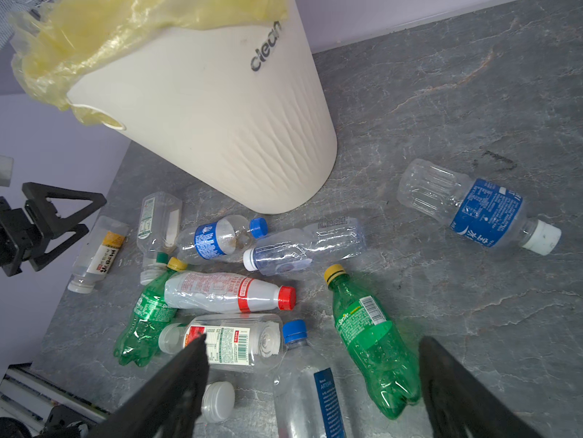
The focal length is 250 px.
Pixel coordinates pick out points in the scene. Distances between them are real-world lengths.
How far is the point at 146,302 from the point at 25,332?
1.395 ft

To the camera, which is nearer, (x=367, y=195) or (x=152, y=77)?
(x=152, y=77)

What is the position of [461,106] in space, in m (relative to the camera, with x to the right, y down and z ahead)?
(0.265, -0.164, 0.354)

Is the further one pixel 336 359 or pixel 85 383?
pixel 85 383

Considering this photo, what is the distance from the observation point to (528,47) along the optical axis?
0.339 metres

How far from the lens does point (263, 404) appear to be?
0.343 meters

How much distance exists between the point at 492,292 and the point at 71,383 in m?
0.728

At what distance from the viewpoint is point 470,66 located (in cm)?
36.9

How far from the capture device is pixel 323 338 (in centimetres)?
33.6

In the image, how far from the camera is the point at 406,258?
32.0 centimetres

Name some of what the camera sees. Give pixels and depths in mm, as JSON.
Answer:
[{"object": "blue-labelled bottle", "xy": [481, 212], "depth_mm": 246}, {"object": "cream bin", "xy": [224, 113], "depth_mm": 233}]

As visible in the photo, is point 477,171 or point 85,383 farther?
point 85,383

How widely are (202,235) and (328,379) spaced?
0.893 feet

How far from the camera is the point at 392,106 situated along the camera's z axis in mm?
408

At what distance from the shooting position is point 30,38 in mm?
257

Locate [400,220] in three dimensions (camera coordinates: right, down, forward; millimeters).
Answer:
(157, 2, 340)

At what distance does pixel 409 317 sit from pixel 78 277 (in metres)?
0.630

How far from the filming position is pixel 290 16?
232mm
